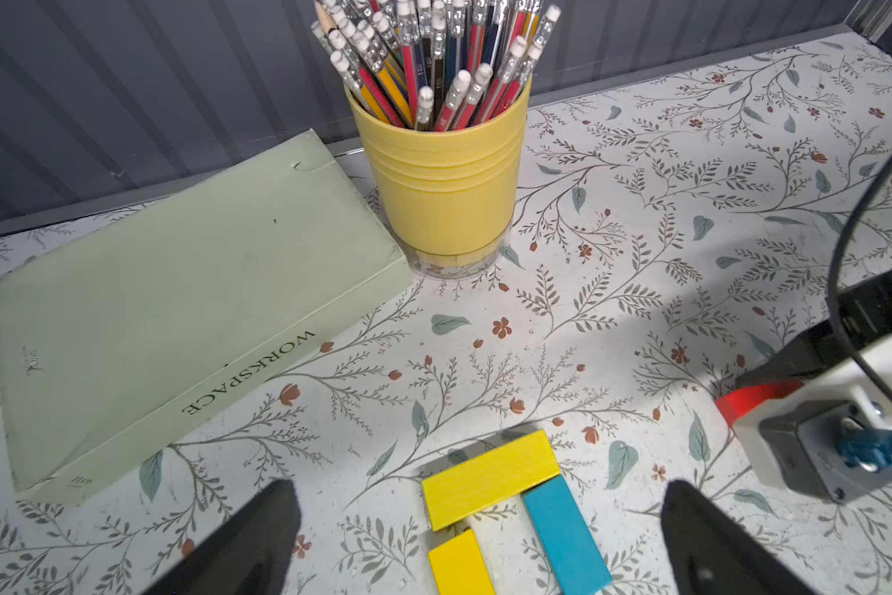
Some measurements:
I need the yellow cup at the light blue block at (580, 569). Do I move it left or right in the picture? right
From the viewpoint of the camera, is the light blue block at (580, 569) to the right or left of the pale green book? right
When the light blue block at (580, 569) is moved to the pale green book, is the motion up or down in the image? up
